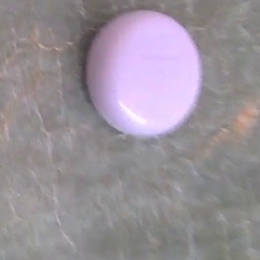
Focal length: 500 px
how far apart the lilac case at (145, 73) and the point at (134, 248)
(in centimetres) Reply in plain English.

Taking depth into account, the lilac case at (145, 73) and the point at (134, 248) are 8 cm apart.

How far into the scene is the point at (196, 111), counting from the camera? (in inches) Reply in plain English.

The depth of the point at (196, 111) is 9 in.

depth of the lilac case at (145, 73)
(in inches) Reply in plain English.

The camera sees the lilac case at (145, 73) at a depth of 8 in.

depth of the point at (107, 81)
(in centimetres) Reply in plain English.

The distance between the lens and the point at (107, 81) is 18 cm.

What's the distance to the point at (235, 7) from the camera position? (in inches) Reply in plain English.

The camera is separated from the point at (235, 7) by 10 in.

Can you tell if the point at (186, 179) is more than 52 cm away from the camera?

no

